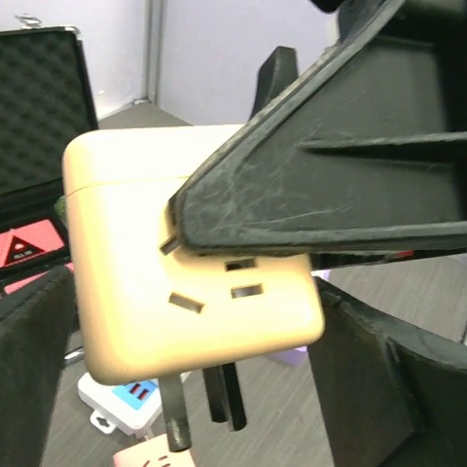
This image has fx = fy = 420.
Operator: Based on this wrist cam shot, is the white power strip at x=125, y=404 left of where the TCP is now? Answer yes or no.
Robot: Yes.
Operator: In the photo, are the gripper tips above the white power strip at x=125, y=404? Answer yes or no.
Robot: Yes.
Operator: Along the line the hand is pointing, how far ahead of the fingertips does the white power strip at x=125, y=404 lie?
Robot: 5.1cm.
